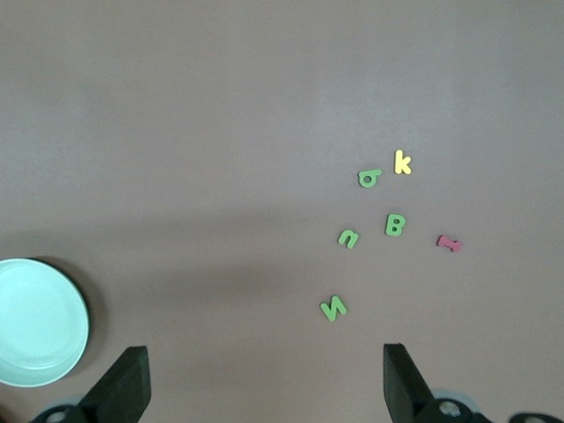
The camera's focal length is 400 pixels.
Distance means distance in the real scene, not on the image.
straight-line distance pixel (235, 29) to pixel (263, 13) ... 4.6 cm
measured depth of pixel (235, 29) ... 56.5 cm
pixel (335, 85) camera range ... 56.6 cm
